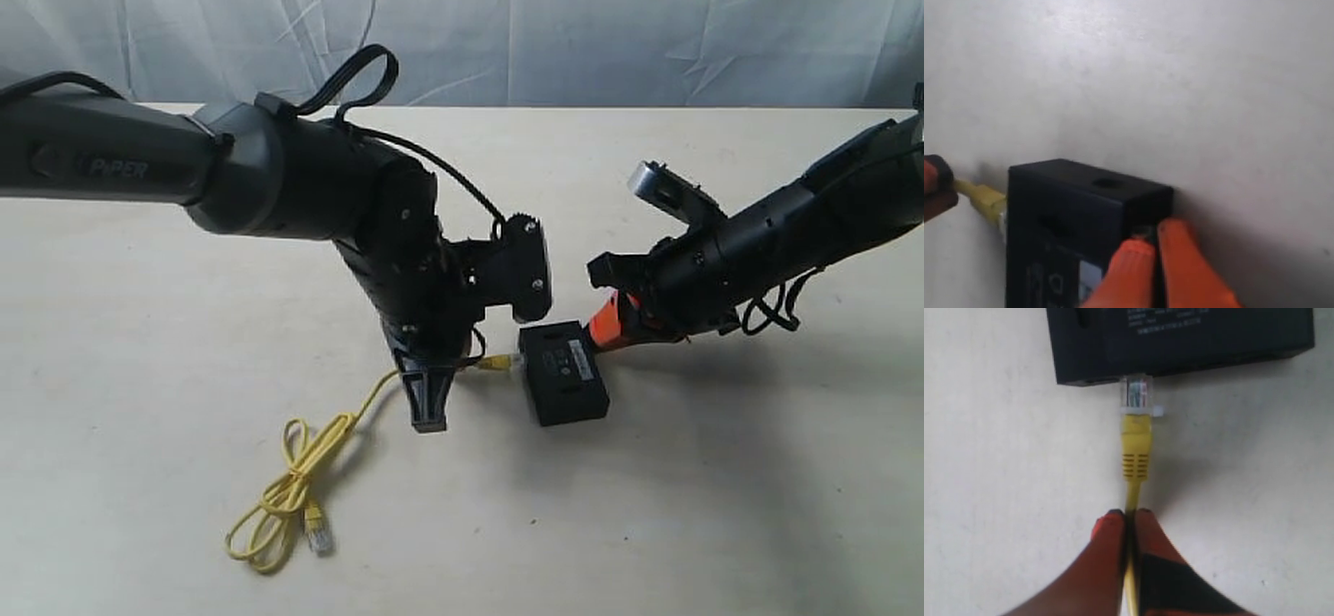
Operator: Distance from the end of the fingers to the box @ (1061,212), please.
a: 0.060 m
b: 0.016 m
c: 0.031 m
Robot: c
